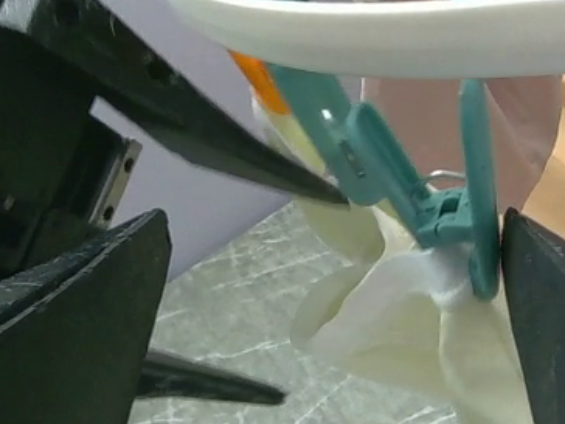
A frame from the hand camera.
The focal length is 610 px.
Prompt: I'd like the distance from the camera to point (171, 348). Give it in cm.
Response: I'd say 76.1 cm.

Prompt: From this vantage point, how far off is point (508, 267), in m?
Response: 0.138 m from the camera.

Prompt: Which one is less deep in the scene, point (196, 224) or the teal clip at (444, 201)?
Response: The teal clip at (444, 201) sits closer.

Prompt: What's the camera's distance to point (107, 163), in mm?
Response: Looks like 235 mm.

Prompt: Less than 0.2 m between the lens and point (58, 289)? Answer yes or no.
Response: yes

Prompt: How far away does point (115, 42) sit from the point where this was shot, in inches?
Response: Close to 7.2 in.

